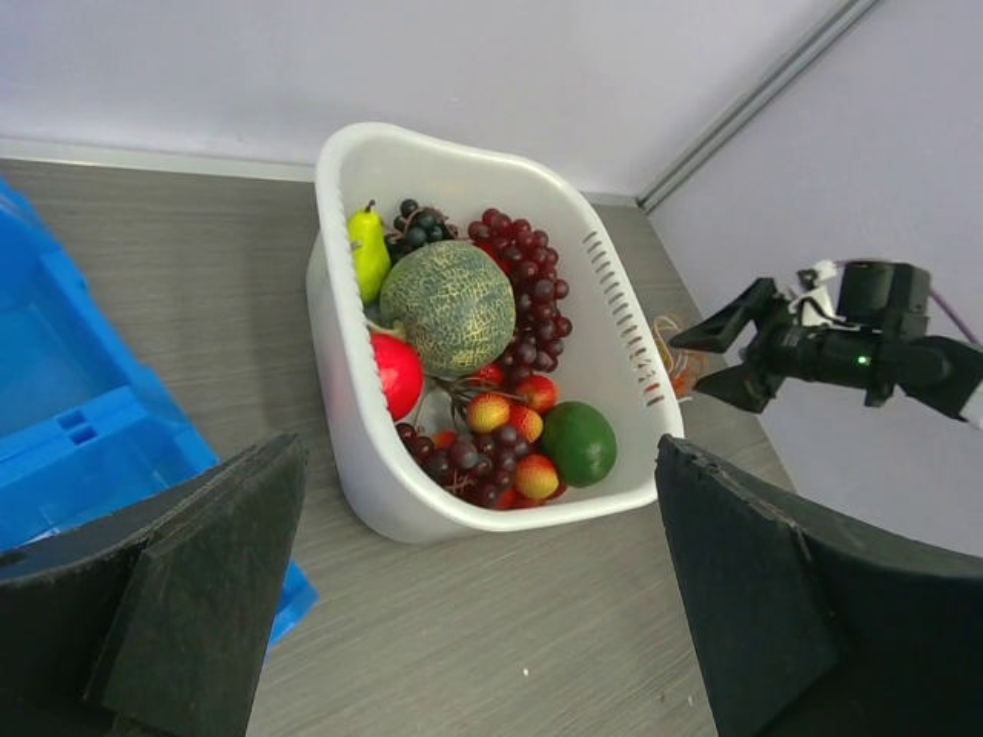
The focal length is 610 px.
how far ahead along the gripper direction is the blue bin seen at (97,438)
92mm

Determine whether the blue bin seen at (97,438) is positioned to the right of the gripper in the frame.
no

